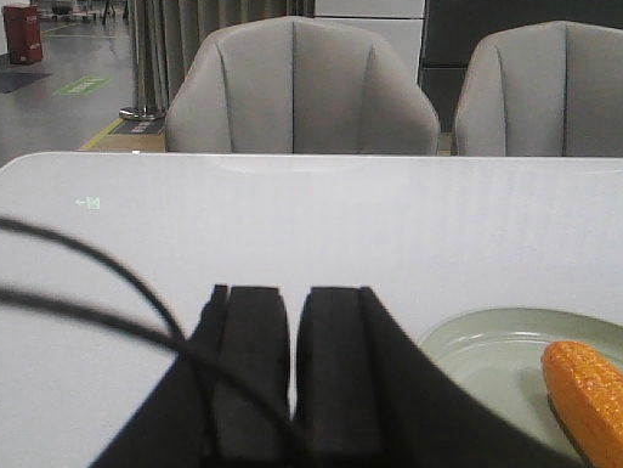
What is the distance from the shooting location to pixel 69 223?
0.644 m

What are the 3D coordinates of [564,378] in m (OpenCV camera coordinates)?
(0.149, 0.084, 0.366)

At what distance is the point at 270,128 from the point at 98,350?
75.1 cm

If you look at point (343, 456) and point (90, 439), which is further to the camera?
point (90, 439)

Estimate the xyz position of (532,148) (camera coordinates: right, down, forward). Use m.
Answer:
(0.430, -0.166, 1.168)

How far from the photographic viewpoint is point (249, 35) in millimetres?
1100

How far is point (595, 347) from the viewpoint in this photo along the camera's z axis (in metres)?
0.438

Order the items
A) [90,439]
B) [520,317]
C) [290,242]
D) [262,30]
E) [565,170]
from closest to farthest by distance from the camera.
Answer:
[90,439] < [520,317] < [290,242] < [565,170] < [262,30]

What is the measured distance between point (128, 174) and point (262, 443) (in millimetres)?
756

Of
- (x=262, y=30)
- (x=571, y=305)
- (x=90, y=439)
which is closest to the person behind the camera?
(x=90, y=439)

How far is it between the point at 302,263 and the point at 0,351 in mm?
262

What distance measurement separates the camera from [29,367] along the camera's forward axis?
421 millimetres

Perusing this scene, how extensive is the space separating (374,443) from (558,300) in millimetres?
485

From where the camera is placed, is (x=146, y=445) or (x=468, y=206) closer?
(x=146, y=445)

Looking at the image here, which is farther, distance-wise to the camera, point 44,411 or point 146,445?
point 44,411

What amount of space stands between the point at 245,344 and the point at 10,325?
43.8 centimetres

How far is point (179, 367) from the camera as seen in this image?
3.48 inches

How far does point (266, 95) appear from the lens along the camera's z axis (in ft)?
3.662

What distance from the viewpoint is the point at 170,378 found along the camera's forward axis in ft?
0.278

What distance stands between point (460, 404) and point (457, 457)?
0.011 meters

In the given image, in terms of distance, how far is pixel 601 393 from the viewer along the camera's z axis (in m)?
0.345

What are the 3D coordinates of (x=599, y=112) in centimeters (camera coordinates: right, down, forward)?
(55.1, -23.4, 115.2)

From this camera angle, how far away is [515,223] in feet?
2.193
